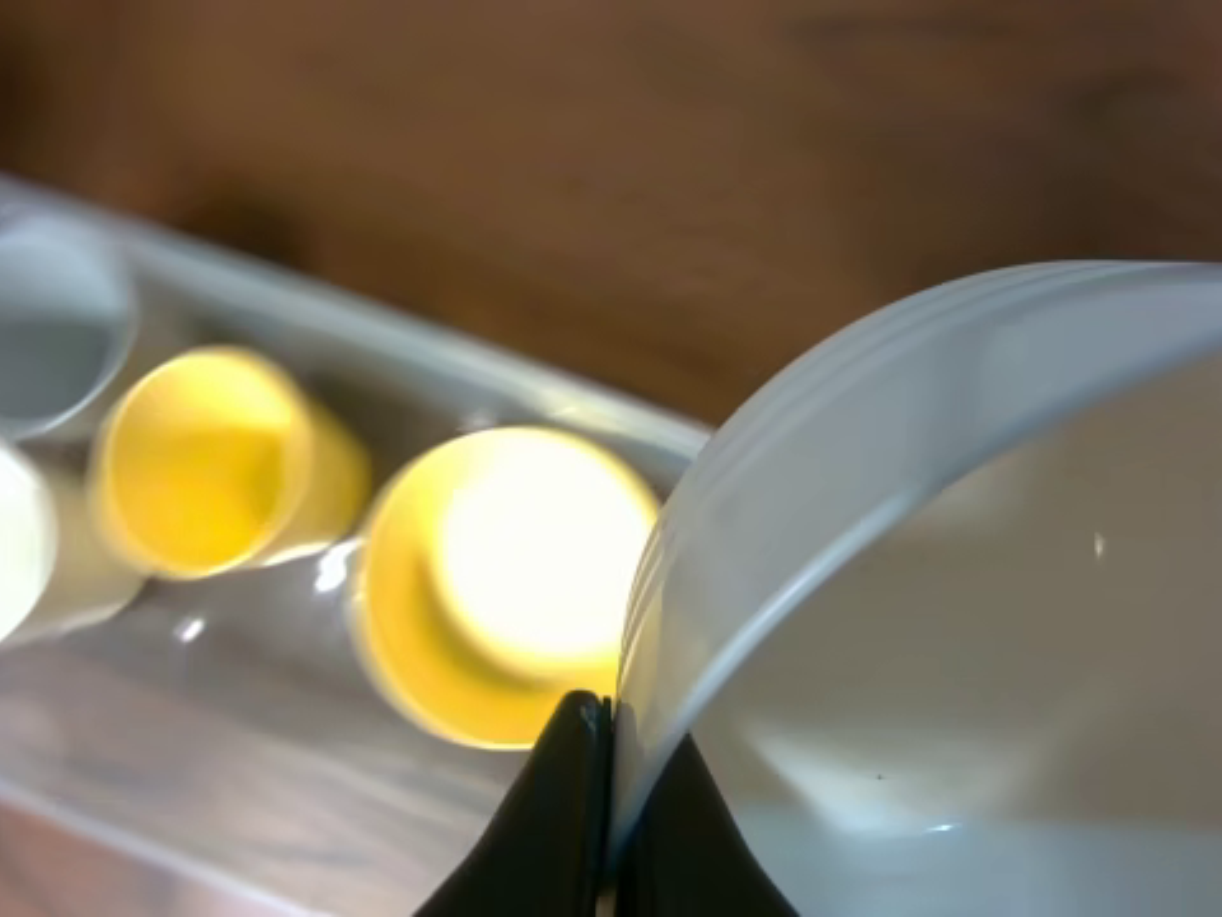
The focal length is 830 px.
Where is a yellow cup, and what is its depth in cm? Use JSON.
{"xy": [227, 492], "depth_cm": 31.5}
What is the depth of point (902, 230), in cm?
37.5
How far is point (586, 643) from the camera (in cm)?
34.4
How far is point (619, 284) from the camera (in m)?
0.38
